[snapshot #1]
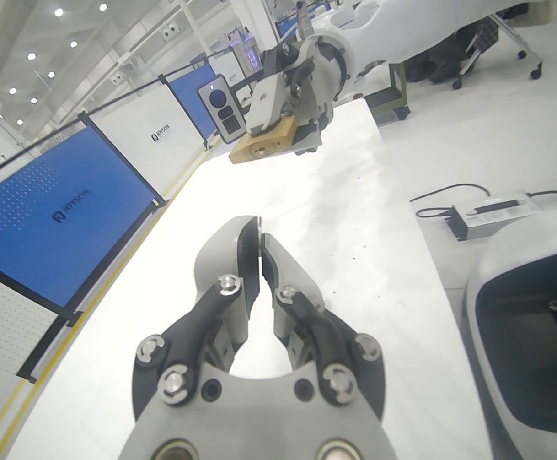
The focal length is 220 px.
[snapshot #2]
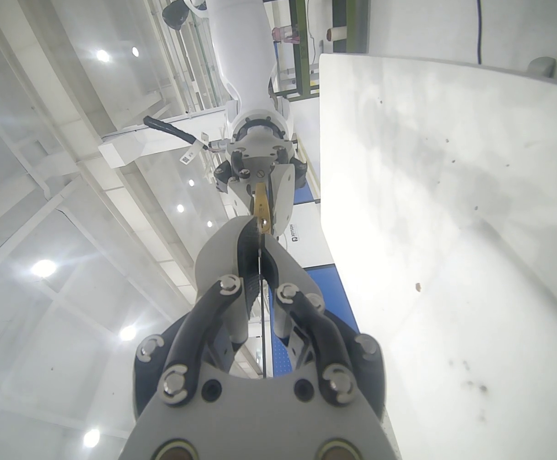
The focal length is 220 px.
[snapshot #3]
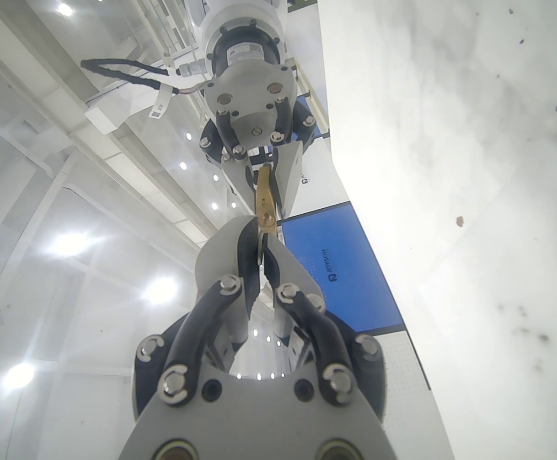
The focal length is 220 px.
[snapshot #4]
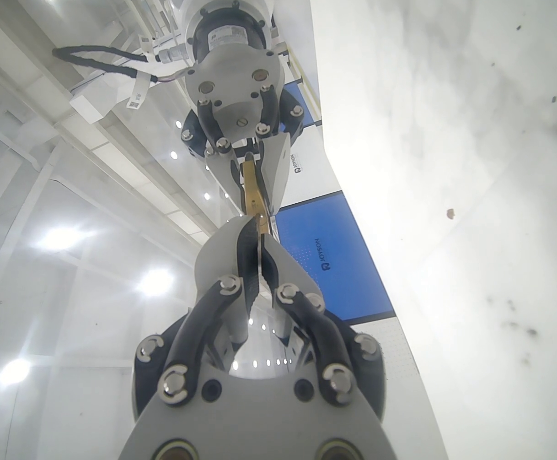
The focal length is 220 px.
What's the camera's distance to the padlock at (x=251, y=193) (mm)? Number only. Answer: 145
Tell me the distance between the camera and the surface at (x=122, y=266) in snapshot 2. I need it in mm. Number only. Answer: 3727
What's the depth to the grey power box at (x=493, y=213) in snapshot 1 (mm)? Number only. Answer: 784
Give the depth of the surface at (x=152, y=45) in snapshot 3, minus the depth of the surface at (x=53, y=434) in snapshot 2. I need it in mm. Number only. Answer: 1759
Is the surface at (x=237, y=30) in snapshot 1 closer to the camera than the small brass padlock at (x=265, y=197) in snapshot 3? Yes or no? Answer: No
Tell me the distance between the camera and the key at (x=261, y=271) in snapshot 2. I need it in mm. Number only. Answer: 115
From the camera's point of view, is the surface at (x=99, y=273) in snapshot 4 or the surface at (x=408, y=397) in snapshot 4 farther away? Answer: surface at (x=99, y=273) in snapshot 4
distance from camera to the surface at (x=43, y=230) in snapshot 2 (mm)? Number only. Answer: 2633
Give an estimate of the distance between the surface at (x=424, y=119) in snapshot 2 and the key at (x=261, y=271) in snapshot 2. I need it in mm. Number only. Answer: 249
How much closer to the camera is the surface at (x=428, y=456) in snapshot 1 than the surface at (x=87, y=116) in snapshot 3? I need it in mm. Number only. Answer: 2741
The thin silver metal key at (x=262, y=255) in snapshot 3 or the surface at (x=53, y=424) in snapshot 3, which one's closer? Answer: thin silver metal key at (x=262, y=255) in snapshot 3
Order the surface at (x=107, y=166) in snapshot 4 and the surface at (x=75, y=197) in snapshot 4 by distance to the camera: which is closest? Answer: surface at (x=75, y=197) in snapshot 4
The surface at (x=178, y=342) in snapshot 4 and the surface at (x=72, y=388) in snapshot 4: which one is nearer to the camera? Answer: surface at (x=178, y=342) in snapshot 4
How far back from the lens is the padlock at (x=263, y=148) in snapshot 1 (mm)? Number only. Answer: 142
